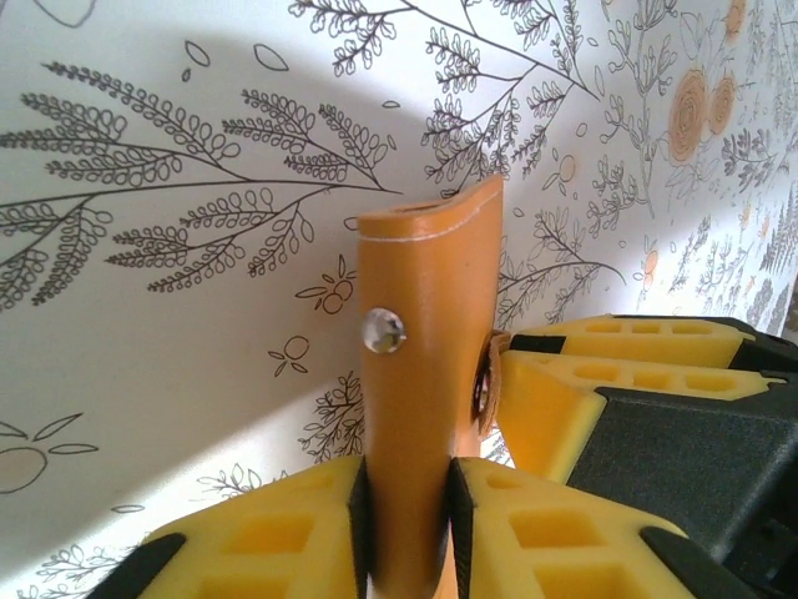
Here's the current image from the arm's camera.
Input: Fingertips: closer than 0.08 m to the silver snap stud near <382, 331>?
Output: yes
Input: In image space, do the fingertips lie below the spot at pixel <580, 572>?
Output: No.
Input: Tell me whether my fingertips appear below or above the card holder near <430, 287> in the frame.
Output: The fingertips appear below the card holder near <430, 287> in the frame.
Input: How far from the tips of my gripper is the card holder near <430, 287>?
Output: About 0.041 m from the card holder near <430, 287>.
